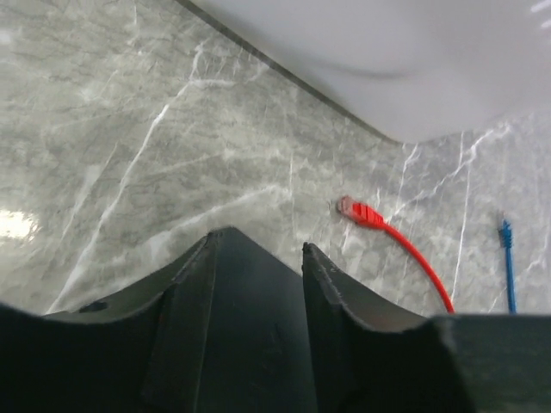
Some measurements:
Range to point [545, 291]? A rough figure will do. About 45 cm.
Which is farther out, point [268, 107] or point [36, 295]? Point [268, 107].
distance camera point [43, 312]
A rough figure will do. About 13 cm.
